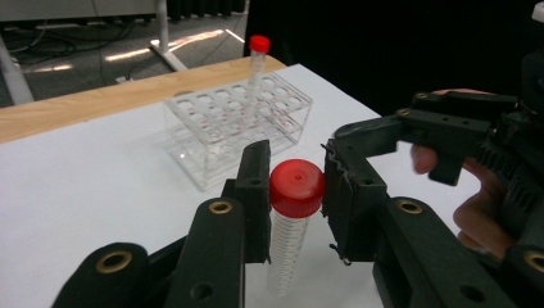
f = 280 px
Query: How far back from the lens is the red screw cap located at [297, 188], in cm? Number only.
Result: 8.7
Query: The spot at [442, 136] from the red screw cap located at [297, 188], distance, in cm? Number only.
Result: 11.5
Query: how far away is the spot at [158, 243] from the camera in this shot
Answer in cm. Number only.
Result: 25.2
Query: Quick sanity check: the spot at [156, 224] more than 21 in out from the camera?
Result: No
